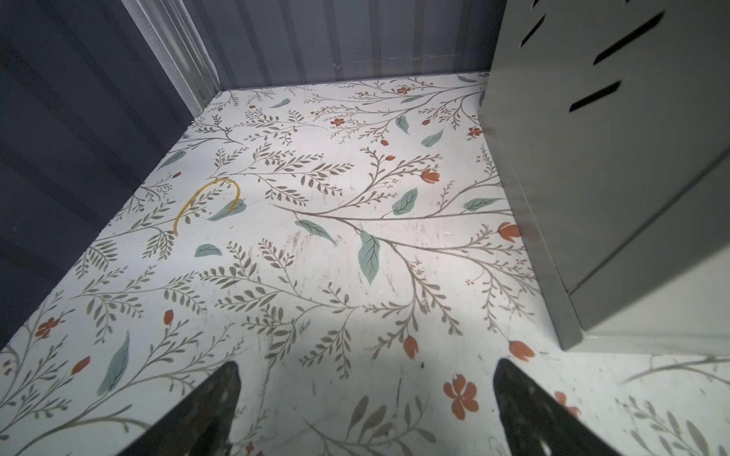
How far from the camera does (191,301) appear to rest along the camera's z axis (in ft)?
0.565

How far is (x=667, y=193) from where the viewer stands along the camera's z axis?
78 mm

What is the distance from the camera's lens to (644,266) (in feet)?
0.281

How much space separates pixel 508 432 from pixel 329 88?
352 millimetres

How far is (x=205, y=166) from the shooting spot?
26.0 cm

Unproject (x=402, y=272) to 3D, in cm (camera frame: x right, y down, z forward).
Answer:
(2.5, 2.7, 16.8)

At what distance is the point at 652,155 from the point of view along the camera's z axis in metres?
0.082

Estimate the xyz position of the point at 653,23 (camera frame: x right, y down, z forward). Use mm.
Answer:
(94, -62, 83)

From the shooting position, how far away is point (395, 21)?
327mm

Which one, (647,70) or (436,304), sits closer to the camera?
(647,70)

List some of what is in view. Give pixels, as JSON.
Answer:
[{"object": "yellow rubber band", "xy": [218, 180]}]

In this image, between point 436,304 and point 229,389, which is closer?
point 229,389

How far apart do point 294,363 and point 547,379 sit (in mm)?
129

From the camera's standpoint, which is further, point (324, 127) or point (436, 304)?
point (324, 127)

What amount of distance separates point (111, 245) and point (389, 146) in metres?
0.251

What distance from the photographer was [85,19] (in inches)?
10.07

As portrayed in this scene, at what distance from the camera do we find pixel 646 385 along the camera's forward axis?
120 millimetres

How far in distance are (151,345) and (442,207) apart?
21.2 centimetres
